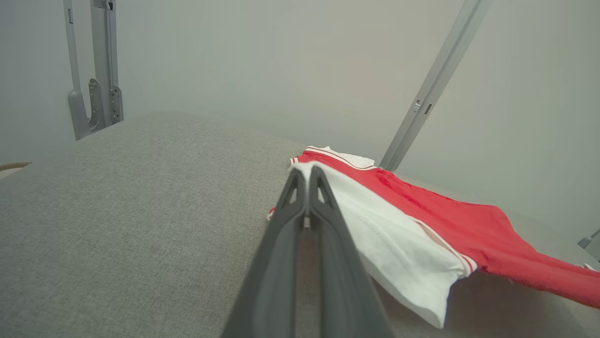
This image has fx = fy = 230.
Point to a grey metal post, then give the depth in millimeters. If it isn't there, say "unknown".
(436, 85), 701 mm

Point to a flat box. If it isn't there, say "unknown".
unknown

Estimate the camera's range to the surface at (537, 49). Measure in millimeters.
The camera is 634 mm from the surface at (537, 49).

